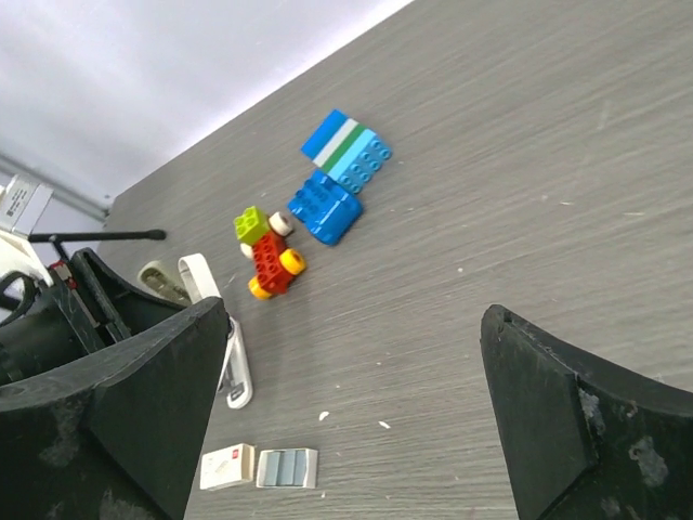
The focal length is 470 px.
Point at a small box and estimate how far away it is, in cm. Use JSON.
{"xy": [225, 463], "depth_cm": 42.8}
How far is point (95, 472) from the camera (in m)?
0.077
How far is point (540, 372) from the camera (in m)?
0.100
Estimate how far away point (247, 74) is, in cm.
73.0
